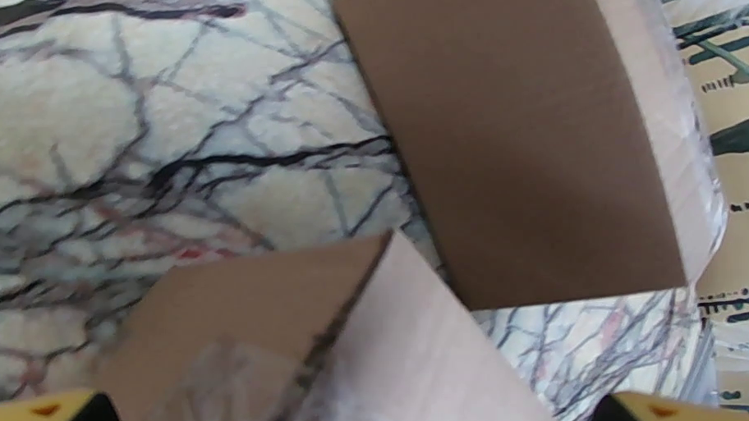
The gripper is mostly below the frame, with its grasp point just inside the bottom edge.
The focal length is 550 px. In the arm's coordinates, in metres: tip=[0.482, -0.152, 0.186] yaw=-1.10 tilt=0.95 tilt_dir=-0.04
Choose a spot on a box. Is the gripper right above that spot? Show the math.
Box: pixel (520, 61)
Spot straight below the gripper: (124, 358)
Error right in the picture: about 0.161 m
Error up in the picture: about 0.147 m
Picture right, in the arm's axes = (cos(yaw), sin(yaw)) = (cos(-1.10), sin(-1.10)) = (0.454, -0.891)
Picture up, in the arm's axes = (-sin(yaw), cos(yaw)) = (0.891, 0.454)
Move = error right * picture right + error up * picture up = 0.161 * (0.454, -0.891) + 0.147 * (0.891, 0.454) = (0.204, -0.077) m
New position = tip + move = (0.482, -0.152) + (0.204, -0.077) = (0.686, -0.229) m
Length of the move = sqrt(0.204^2 + (-0.077)^2) = 0.218 m
Lined up (within 0.02 m)? 0.218 >= 0.02, so no
